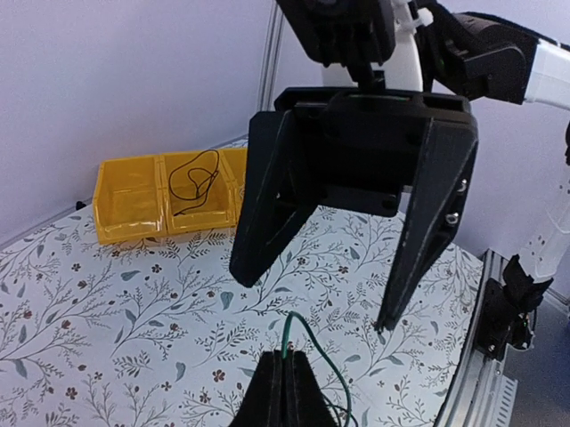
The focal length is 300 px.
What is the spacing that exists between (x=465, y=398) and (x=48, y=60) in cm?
85.0

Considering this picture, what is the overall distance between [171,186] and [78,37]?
1.159ft

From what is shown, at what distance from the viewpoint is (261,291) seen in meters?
0.455

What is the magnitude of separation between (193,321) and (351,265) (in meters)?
0.288

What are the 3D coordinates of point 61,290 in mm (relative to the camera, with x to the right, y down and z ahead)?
(-344, 126, 375)

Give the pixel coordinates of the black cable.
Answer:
(195, 184)

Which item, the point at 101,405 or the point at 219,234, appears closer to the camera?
the point at 101,405

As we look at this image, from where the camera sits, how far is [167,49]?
537 mm

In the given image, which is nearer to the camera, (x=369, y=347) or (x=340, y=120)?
(x=340, y=120)

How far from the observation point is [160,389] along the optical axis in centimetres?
30.9

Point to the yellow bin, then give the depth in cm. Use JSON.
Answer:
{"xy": [134, 209], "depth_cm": 53.8}

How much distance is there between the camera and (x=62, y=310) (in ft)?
1.152

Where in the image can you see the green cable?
[286, 334]

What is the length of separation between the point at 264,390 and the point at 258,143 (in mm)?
102

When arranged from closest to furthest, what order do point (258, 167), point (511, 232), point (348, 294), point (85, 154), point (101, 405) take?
point (258, 167)
point (101, 405)
point (348, 294)
point (85, 154)
point (511, 232)

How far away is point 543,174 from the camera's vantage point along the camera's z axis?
0.489m

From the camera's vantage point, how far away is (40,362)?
0.282m

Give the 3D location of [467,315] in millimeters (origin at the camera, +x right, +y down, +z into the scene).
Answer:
(342, 196, 467)

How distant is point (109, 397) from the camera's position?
11.09 inches

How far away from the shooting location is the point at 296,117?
15.0 centimetres
